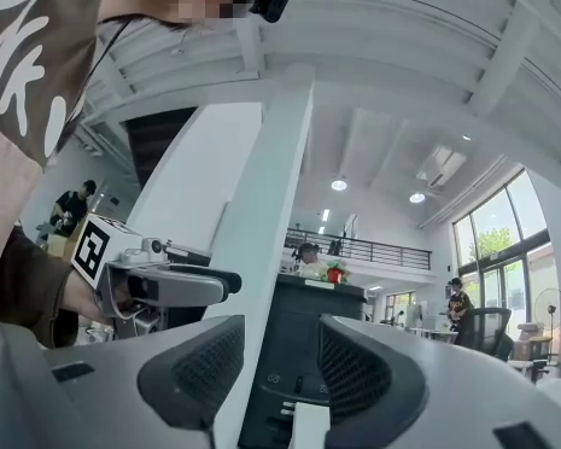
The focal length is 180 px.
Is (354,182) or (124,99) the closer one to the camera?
(124,99)

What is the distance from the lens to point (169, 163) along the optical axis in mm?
1201

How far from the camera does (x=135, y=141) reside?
2038 millimetres

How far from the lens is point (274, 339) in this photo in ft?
2.441

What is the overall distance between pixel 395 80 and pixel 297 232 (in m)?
6.222

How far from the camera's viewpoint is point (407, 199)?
20.508ft

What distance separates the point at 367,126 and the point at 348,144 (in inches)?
32.48

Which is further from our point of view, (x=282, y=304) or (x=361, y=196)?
(x=361, y=196)

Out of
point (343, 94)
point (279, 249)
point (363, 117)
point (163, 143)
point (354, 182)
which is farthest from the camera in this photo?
point (354, 182)

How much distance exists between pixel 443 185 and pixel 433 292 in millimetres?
3615

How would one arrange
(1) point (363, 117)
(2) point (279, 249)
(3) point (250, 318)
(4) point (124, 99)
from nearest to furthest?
(3) point (250, 318) < (2) point (279, 249) < (4) point (124, 99) < (1) point (363, 117)

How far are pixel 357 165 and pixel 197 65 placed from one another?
5877 mm

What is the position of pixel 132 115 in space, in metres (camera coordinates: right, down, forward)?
(-1.763, -1.319, 1.621)

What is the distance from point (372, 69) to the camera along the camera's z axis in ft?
3.709

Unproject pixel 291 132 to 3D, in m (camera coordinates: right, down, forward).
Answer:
(0.055, -0.456, 0.846)

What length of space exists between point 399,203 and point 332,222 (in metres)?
2.823

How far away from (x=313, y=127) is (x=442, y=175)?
398.2 cm

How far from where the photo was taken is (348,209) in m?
6.765

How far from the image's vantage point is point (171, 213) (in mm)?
1278

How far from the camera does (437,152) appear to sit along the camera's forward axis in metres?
3.969

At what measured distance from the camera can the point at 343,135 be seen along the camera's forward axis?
5.274 metres

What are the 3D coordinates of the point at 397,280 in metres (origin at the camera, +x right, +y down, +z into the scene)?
(4.108, 1.951, 5.641)

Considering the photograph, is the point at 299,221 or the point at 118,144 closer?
the point at 118,144
